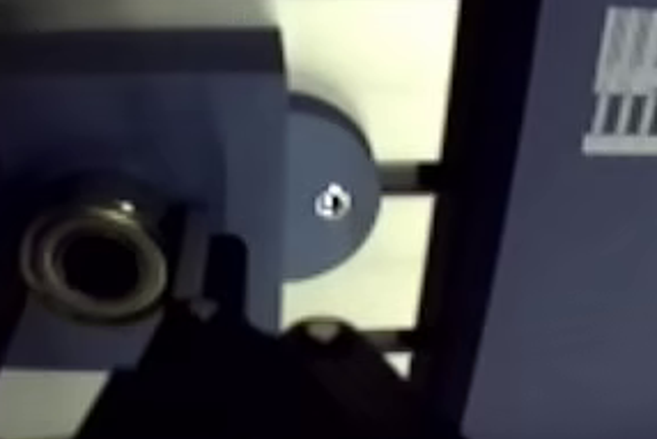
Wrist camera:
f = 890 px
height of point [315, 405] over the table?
Around 8.6cm.

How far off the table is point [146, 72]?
Around 2.0cm.

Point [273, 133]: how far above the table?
Around 2.1cm.

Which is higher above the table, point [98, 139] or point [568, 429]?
Point [98, 139].

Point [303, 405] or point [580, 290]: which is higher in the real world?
Point [303, 405].

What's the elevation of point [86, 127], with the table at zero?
Around 2.2cm.

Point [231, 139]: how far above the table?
Around 2.1cm.

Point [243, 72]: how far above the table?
Around 1.9cm.

